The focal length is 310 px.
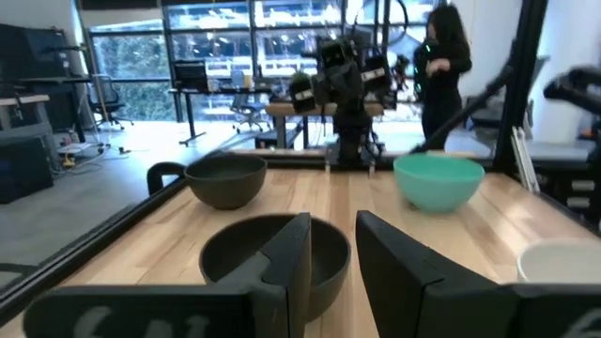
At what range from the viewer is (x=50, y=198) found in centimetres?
296.1

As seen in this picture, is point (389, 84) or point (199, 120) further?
point (199, 120)

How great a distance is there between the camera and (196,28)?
4714mm

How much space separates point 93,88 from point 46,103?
1.223 m

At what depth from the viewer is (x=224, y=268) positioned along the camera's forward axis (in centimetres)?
35.5

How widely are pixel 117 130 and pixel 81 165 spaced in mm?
1540

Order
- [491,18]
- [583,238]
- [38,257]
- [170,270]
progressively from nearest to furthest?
[170,270], [583,238], [38,257], [491,18]

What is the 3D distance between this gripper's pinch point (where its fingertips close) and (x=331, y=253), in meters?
0.242

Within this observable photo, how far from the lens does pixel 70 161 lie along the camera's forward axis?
393.1 centimetres

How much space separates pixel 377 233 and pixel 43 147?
13.793 feet

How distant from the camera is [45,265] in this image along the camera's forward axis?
37.7 cm

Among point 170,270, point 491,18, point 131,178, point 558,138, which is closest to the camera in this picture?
point 170,270

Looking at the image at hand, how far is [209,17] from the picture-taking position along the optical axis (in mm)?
4642

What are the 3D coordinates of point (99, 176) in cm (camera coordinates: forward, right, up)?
(355.4, -241.0, -4.5)

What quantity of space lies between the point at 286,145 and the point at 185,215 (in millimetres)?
2136

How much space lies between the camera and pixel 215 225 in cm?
50.7

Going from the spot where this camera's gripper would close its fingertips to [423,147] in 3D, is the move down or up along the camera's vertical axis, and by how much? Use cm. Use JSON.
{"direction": "up", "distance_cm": 7.9}

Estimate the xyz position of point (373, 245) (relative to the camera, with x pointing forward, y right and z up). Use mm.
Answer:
(85, 19, -20)

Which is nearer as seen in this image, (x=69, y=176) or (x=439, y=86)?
(x=439, y=86)

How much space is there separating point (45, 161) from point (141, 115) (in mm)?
2153

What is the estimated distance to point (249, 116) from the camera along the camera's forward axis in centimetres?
513.7

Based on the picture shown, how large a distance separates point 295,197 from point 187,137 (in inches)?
194.33

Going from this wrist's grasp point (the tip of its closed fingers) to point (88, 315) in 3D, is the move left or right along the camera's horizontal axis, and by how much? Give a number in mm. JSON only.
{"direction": "left", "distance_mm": 36}

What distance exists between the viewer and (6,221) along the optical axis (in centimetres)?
252.7

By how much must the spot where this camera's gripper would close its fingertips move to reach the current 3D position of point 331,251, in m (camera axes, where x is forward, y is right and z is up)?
(0.231, 0.022, -0.069)

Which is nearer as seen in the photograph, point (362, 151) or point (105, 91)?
point (362, 151)

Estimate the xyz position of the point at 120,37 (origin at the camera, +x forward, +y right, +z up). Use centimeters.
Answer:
(482.6, -293.2, 216.7)
